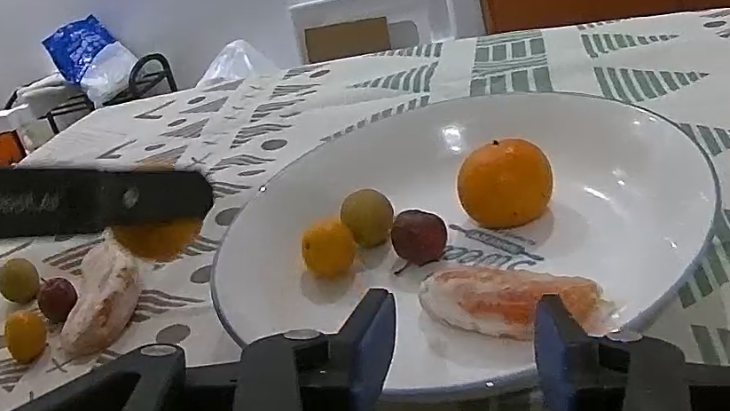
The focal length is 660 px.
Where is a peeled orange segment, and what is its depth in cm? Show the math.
Location: (509, 303)
Opposite edges: (512, 338), (520, 270)
Apparent size = √((520 - 512)² + (338 - 270)²) = 68 px
Physical size ≈ 2.5 cm
Depth = focal length · physical size / apparent size = 660 · 2.5 / 68 = 24.3 cm
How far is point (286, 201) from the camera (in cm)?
30.9
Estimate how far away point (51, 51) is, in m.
1.72
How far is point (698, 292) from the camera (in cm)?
24.2
